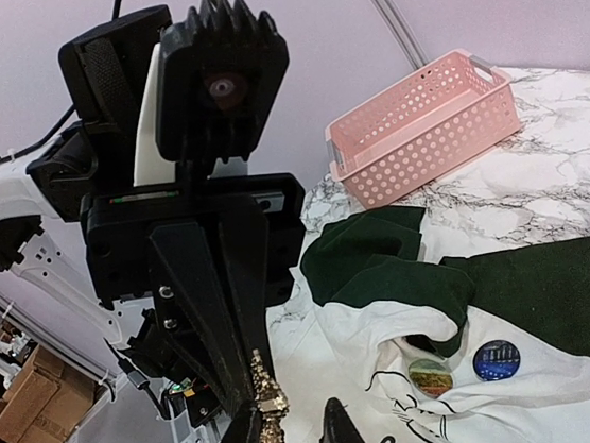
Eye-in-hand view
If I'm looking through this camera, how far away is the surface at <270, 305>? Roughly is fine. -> 184 millimetres.
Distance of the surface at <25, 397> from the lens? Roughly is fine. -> 596 millimetres.
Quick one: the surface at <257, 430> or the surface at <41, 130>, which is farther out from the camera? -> The surface at <41, 130>.
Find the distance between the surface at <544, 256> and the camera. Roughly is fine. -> 304 millimetres.
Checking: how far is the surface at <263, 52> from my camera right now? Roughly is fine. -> 90 millimetres.
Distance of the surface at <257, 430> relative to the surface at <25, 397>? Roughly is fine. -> 864 millimetres.
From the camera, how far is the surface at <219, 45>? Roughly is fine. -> 83 millimetres.
